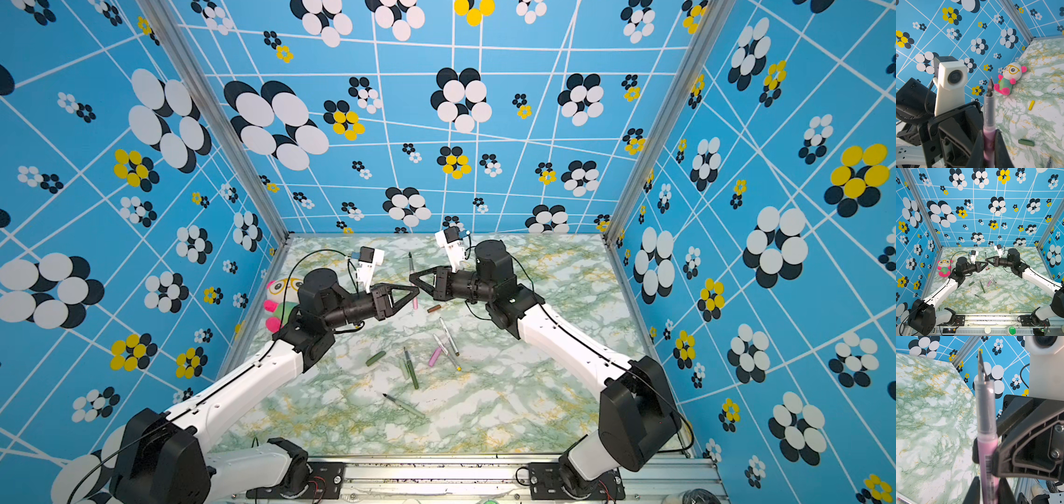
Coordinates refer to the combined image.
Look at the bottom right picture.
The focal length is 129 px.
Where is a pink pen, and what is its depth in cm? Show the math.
Position in the image: (987, 453)
Opposite edges: (977, 442), (997, 441)
Size in pixels = √((997 - 977)² + (442 - 441)²) = 20 px
Physical size ≈ 1.1 cm
Depth = focal length · physical size / size in pixels = 129 · 1.1 / 20 = 7.1 cm
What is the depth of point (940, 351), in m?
0.688
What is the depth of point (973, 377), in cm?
82.2
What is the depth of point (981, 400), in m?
0.063
